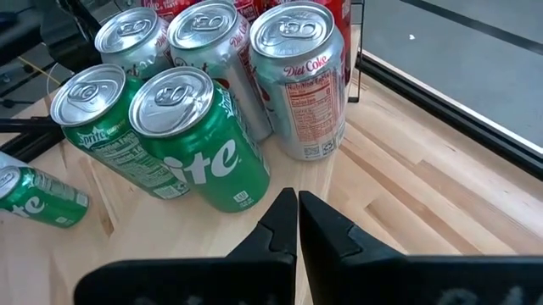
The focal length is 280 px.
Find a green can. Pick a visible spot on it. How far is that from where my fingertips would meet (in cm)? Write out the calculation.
Where the fingertips would meet: pixel (303, 199), depth ≈ 10.9 cm
Green can: pixel (187, 122), depth ≈ 15.1 cm
Ahead = object depth − fingertip depth = 15.1 − 10.9 = 4.2 cm
Right of the fingertips ≈ -5.9 cm
Down from the fingertips ≈ -3.5 cm
Straight-line distance = √(ahead² + right² + down²) = √(4.2² + (-5.9)² + (-3.5)²) = 8.0 cm
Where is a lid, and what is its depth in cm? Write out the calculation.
Location: (89, 94)
Edges: (57, 121), (119, 68)
Apparent span = √((119 − 57)² + (121 − 68)²) = 82 px
Real span ≈ 5.2 cm
Depth = focal length × real span / apparent span = 280 × 5.2 / 82 = 17.8 cm
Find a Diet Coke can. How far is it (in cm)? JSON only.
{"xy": [297, 39], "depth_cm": 16.6}
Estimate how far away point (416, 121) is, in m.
0.42
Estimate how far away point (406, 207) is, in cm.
36.1
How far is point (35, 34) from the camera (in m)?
0.77
